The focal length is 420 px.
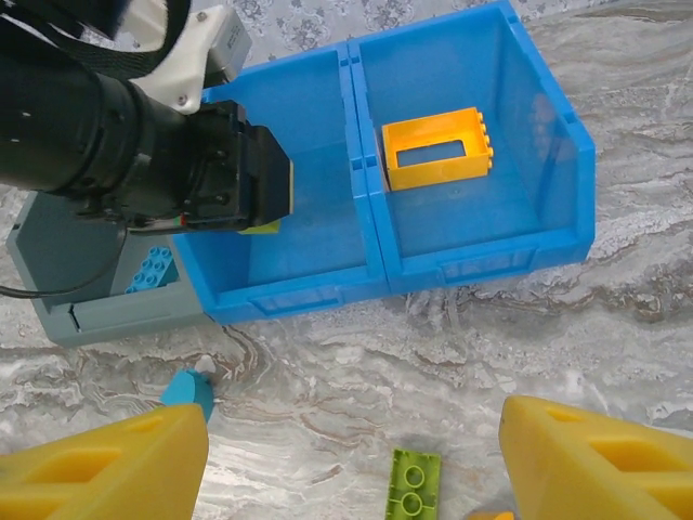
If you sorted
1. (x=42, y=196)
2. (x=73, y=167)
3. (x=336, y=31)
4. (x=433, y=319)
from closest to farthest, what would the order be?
(x=73, y=167)
(x=433, y=319)
(x=42, y=196)
(x=336, y=31)

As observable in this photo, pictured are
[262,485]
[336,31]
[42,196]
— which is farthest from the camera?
[336,31]

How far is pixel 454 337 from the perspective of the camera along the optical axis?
1.122ft

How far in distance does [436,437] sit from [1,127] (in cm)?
29.9

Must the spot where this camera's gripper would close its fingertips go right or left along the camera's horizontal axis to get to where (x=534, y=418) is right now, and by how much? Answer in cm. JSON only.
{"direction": "right", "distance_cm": 3.4}

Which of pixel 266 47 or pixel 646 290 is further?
pixel 266 47

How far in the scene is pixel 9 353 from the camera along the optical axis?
1.439 feet

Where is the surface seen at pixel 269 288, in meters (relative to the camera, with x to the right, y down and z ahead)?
(-0.063, 0.023, 0.340)

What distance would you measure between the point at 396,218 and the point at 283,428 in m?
0.216

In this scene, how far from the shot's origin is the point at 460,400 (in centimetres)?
31.5

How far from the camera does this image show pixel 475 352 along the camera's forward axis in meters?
0.332

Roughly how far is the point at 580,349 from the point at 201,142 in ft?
0.974

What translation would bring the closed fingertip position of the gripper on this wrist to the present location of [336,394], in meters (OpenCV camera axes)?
(-0.011, 0.072, 0.245)

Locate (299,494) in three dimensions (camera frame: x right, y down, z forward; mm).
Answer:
(-35, 170, 305)

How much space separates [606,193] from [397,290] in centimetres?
21.7

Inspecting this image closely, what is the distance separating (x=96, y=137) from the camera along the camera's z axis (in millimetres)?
161

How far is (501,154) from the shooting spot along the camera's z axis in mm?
426

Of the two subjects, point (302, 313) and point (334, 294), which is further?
point (302, 313)

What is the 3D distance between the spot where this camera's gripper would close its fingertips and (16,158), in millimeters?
143

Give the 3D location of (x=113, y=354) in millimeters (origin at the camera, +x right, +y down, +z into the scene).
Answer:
(-229, 92, 408)

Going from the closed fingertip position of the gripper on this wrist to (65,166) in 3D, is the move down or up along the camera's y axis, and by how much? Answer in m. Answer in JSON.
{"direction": "up", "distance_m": 0.071}

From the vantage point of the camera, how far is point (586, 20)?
0.518m

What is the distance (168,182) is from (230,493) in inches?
9.53

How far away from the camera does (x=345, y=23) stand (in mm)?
567

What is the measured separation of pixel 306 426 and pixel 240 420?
5.7cm

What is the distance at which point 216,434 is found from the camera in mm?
343

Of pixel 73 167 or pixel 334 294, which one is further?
pixel 334 294
